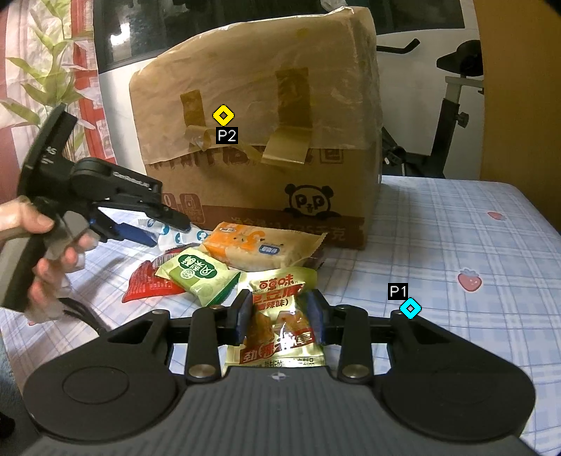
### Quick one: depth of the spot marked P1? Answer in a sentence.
Seen from the camera, the spot marked P1 lies at a depth of 6.7 inches.

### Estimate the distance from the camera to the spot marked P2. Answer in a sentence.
The camera is separated from the spot marked P2 by 9.0 inches.

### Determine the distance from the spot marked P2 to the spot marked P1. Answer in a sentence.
Taking depth into account, the spot marked P2 and the spot marked P1 are 9.2 inches apart.

